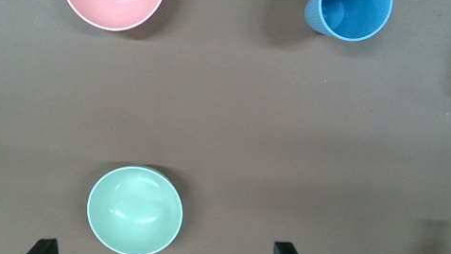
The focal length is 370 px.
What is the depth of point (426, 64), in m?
0.52
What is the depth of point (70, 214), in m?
0.58
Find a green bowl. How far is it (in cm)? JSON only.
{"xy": [135, 207], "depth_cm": 56.5}
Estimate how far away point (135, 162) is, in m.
0.56
